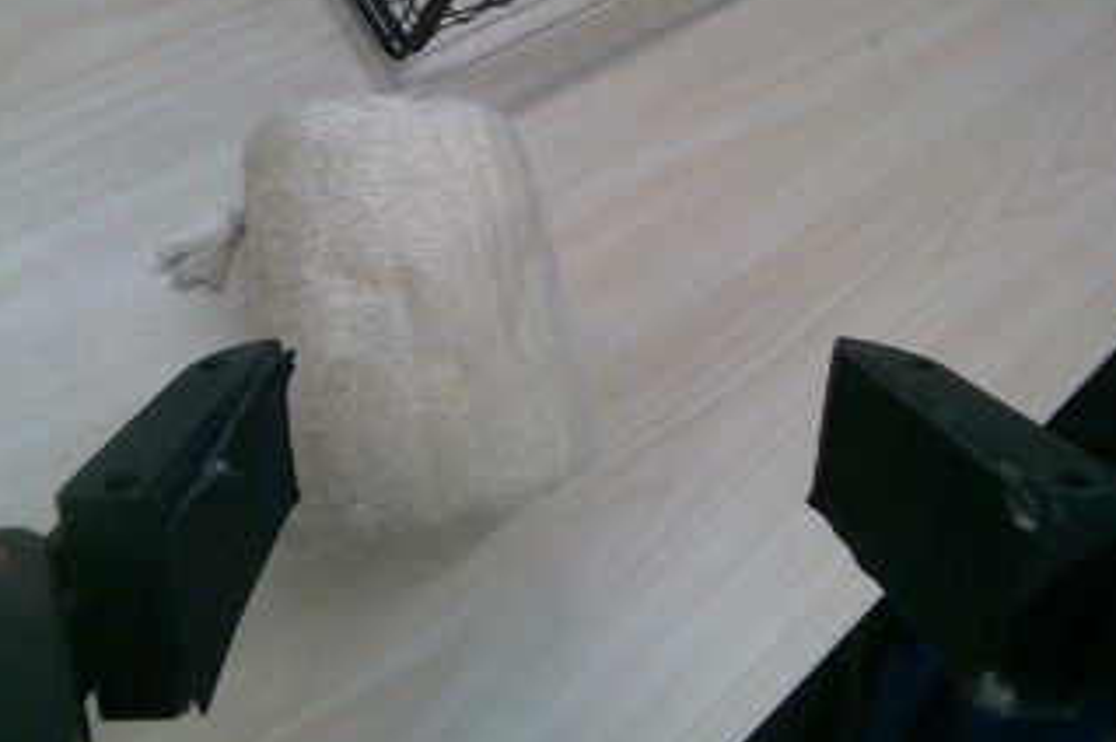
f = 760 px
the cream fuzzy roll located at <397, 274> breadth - 0.051 m
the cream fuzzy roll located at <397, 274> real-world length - 0.072 m
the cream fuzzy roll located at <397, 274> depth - 0.129 m
